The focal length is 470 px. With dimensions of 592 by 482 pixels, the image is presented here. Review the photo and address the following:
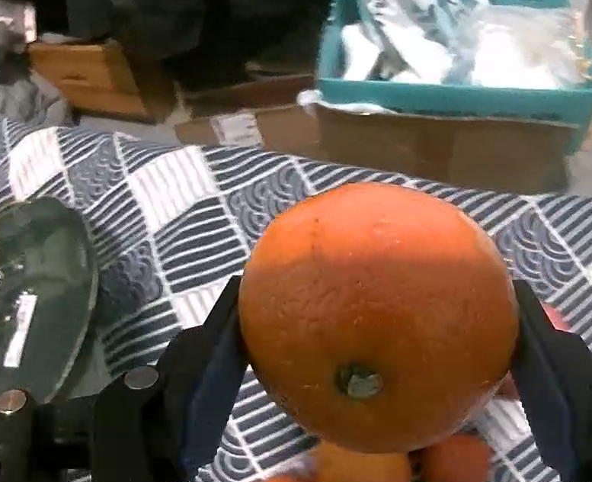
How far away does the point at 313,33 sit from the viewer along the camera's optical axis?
2.206ft

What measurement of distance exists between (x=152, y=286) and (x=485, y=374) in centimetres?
31.5

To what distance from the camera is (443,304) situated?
0.080m

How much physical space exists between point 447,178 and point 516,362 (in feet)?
1.828

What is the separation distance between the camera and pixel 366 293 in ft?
0.267

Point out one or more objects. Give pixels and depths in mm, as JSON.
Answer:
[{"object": "orange", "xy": [379, 317], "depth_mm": 80}]

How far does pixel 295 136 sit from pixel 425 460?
2.026 ft

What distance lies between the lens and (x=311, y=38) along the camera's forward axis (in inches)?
27.30

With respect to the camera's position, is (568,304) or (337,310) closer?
(337,310)

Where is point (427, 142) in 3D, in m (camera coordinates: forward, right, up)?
(0.558, 0.162, 0.121)

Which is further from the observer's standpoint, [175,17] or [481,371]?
[175,17]

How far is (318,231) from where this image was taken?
90 mm

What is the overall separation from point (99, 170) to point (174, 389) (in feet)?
1.395

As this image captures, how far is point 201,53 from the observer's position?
83.6cm

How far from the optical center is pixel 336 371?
0.276 ft

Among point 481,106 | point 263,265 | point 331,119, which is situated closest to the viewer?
point 263,265

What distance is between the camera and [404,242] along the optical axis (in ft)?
0.273

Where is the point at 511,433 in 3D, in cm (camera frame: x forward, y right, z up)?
(28.8, 14.4, -14.2)
